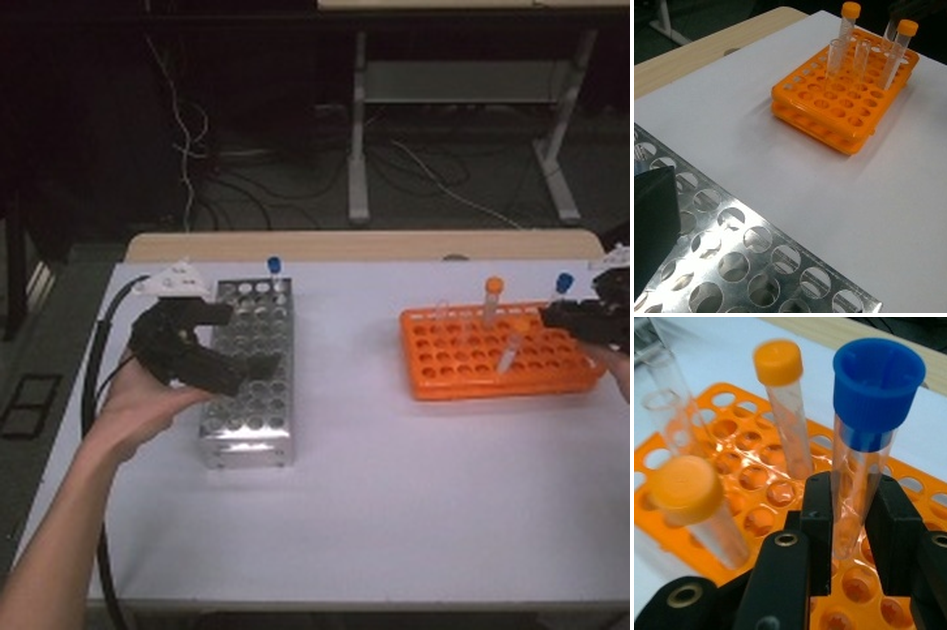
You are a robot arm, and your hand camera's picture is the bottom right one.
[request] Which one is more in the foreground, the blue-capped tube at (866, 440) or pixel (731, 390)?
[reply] the blue-capped tube at (866, 440)
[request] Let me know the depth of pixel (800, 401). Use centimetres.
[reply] 13.8cm
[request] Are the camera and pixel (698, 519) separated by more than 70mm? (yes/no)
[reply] yes
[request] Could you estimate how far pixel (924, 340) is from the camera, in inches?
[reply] 54.7in
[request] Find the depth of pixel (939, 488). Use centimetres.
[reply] 16.8cm
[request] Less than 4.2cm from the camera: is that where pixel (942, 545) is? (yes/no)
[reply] no
